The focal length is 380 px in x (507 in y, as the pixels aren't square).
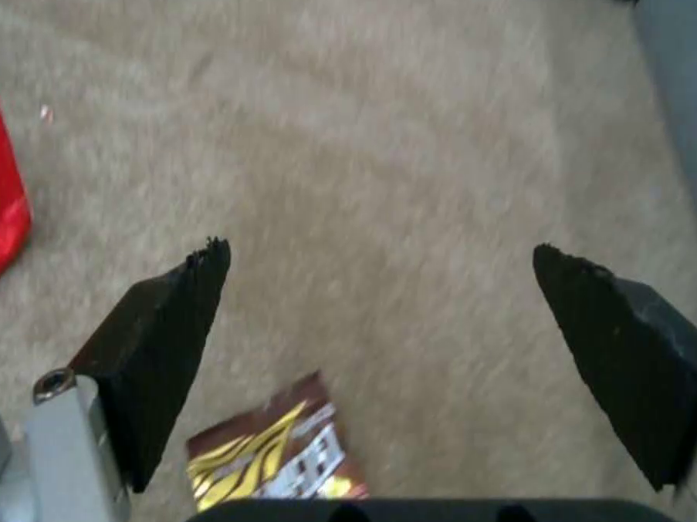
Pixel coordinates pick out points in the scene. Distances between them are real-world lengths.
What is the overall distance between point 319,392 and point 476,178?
0.21 meters

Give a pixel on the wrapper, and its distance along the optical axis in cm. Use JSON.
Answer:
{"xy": [276, 451], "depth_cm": 20.2}

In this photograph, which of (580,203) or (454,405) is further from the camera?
(580,203)

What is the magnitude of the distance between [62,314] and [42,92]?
17.2cm

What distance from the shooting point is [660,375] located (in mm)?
78

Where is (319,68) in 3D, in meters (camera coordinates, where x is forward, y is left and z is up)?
(0.377, 0.028, 0.147)

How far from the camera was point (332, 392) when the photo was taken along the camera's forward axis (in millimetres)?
228

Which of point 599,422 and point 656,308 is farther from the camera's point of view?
point 599,422

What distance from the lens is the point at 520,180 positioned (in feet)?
1.13

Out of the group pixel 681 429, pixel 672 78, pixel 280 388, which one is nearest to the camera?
pixel 681 429

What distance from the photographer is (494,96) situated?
0.40 metres

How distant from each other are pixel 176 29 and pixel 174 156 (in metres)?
0.14

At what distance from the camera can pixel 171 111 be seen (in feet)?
1.04

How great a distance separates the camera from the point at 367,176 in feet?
1.04

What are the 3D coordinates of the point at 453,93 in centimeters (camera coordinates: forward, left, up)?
(39.3, -11.2, 13.4)

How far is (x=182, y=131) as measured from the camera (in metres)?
0.31

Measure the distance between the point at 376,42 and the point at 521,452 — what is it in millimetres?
339

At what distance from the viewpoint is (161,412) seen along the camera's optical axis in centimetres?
8.3
